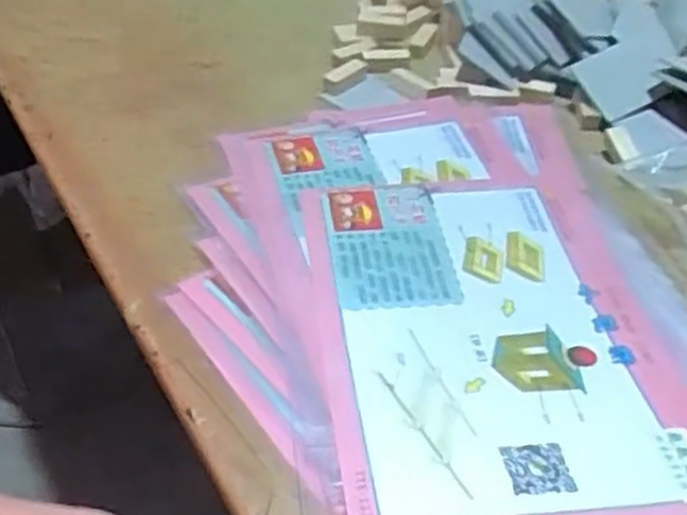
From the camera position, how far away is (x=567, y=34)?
51.1 cm

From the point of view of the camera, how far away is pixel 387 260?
0.397 m

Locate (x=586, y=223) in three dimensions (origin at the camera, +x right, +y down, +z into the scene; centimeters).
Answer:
(12.1, -1.7, 42.3)

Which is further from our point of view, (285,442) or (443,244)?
(443,244)

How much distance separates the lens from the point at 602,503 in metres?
0.291

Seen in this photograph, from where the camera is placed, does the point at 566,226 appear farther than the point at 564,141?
No

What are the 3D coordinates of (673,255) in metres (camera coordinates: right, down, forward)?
(0.156, -0.001, 0.404)

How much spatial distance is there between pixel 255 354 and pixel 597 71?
283mm

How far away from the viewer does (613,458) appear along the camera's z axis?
0.306 m

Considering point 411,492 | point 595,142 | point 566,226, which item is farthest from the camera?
point 595,142

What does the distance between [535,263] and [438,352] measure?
0.263 feet

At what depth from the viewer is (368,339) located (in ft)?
1.164

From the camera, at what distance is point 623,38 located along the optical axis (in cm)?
50.9

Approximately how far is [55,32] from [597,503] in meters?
0.477

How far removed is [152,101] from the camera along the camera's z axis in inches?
20.01

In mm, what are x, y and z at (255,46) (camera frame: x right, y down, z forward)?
(-60, -143, 560)

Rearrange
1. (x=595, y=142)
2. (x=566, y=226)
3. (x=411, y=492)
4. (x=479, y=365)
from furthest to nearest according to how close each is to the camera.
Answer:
(x=595, y=142) → (x=566, y=226) → (x=479, y=365) → (x=411, y=492)

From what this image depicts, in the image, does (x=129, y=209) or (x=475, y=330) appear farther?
(x=129, y=209)

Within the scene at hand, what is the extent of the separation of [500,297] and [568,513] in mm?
114

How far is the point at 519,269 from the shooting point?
1.295 feet

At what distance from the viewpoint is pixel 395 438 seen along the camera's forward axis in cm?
31.4

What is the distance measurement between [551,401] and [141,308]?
0.182 meters

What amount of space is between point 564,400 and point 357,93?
25.1cm
